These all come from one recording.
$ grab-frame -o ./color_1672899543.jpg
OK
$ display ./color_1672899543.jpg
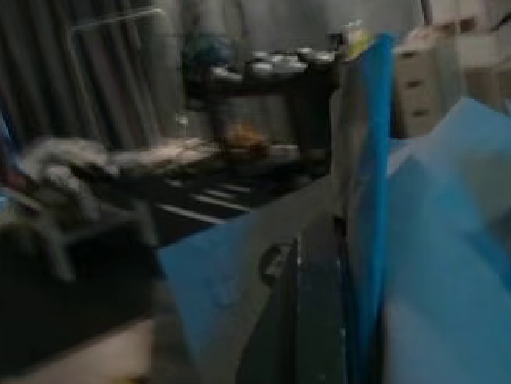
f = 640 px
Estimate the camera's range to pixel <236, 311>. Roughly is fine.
0.14 m
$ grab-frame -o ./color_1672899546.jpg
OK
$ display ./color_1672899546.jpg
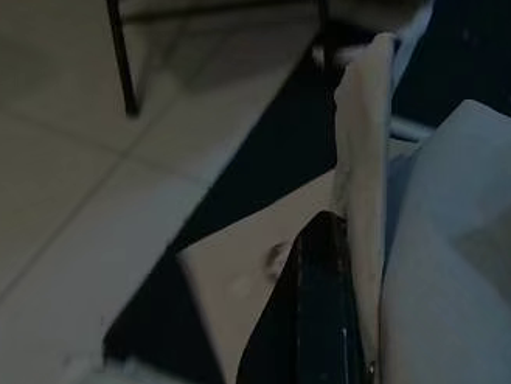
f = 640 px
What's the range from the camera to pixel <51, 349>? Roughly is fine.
0.88 m
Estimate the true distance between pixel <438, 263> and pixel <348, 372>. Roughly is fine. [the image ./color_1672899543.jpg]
0.03 m
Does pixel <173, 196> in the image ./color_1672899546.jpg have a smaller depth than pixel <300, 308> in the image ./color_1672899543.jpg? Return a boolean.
false
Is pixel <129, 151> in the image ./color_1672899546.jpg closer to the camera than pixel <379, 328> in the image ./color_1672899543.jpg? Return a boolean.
false
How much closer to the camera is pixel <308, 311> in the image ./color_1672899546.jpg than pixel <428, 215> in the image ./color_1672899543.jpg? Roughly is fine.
0.03 m
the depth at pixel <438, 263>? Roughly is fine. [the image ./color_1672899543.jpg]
0.10 m
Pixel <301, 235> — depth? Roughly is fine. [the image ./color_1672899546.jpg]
0.09 m
